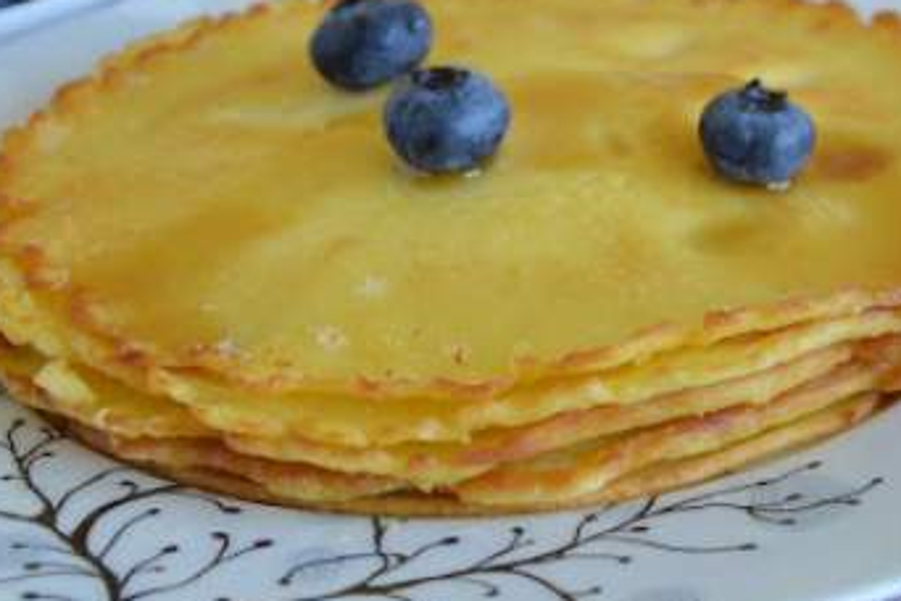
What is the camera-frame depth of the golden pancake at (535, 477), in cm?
48.2
